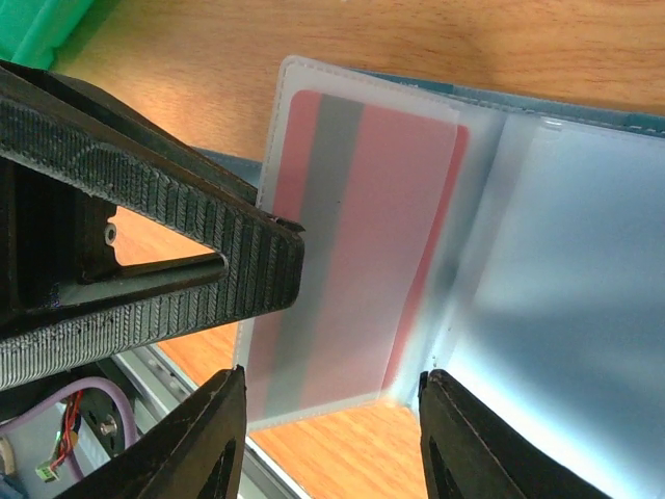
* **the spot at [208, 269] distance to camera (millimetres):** 108
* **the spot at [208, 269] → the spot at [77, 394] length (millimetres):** 284
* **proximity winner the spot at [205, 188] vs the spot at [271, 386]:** spot at [205, 188]
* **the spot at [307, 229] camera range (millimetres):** 98
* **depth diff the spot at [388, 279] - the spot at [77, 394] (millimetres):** -192
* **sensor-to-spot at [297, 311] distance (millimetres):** 106
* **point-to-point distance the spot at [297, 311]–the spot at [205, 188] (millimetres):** 44
